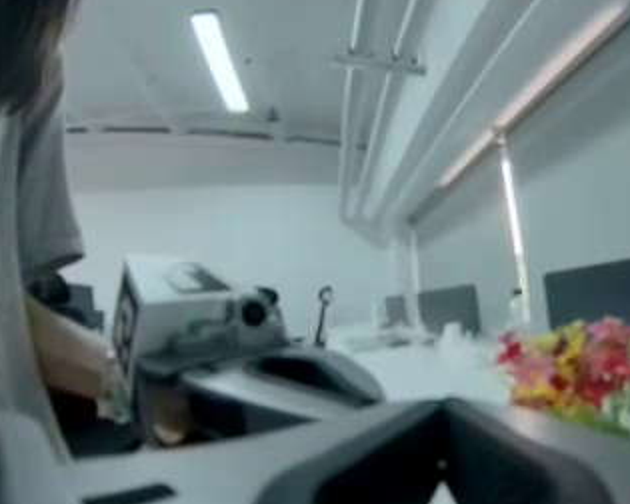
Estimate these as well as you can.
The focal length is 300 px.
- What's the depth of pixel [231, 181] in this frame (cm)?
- Around 450 cm.
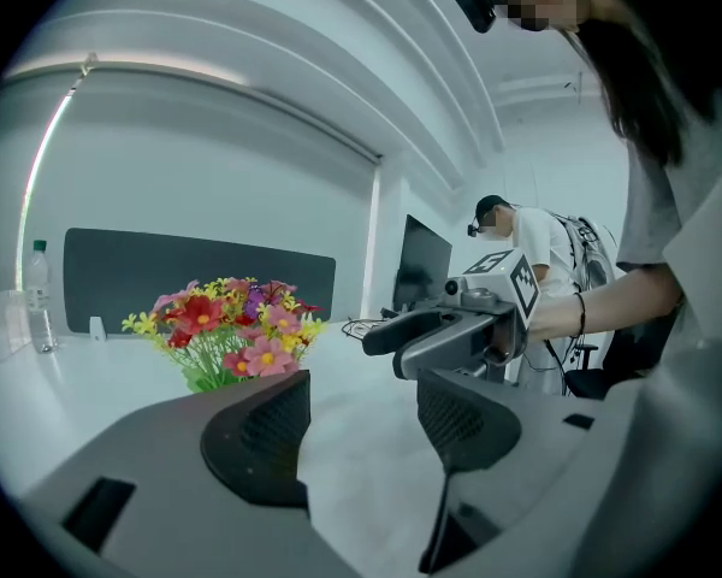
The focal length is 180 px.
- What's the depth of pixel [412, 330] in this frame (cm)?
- Around 19 cm.
